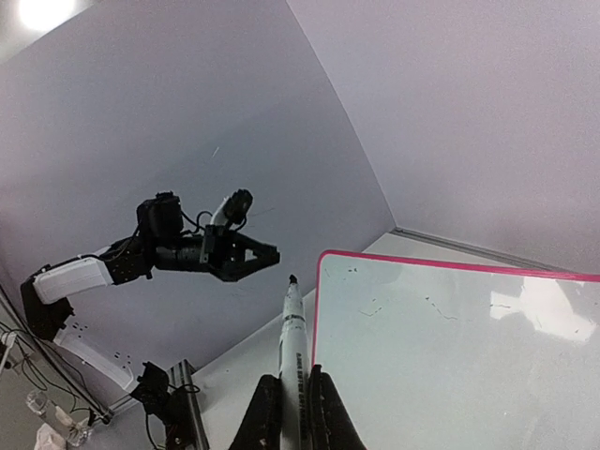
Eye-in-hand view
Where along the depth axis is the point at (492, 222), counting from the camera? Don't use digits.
sixty-two centimetres
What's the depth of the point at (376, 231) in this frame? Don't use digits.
ninety-nine centimetres
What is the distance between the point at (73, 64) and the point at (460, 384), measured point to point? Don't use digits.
ninety-four centimetres
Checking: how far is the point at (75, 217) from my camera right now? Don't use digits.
sixty-five centimetres
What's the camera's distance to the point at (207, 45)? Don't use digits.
seventy-one centimetres
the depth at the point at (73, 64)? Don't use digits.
fifty-nine centimetres
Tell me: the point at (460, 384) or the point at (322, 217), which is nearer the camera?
the point at (460, 384)
